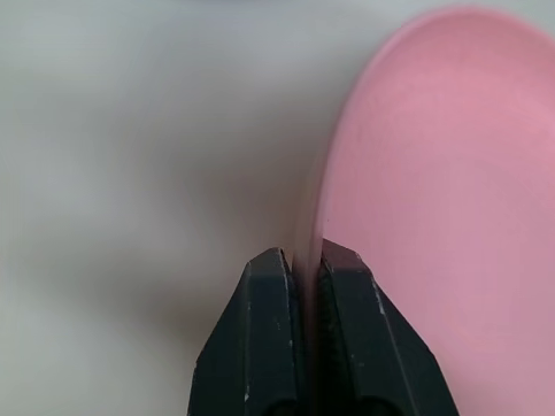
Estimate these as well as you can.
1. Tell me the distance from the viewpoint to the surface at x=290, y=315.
Estimated at 0.068 m.
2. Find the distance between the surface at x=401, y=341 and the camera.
That's 0.066 m.
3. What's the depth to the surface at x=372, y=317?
The surface at x=372, y=317 sits about 0.068 m away.
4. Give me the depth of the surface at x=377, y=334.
The camera is 0.065 m from the surface at x=377, y=334.
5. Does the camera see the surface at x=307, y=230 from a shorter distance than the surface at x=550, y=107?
yes
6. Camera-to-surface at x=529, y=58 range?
I'd say 0.165 m.
